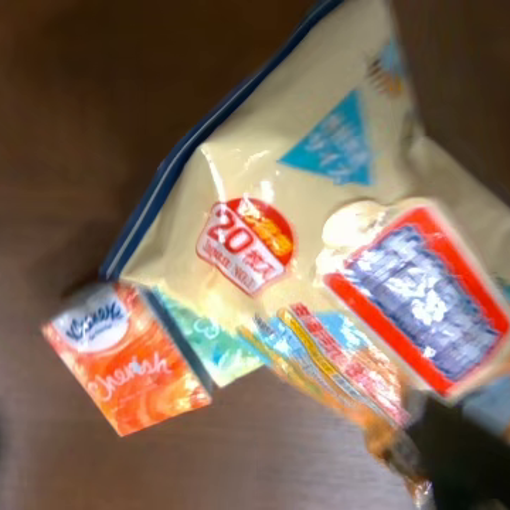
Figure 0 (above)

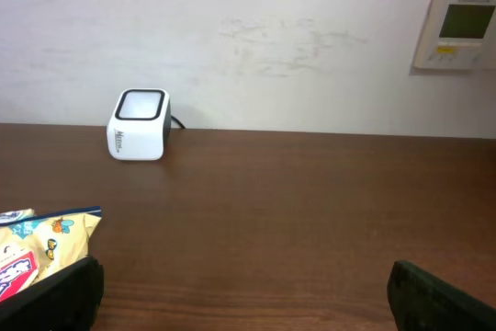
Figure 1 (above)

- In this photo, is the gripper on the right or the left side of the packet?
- right
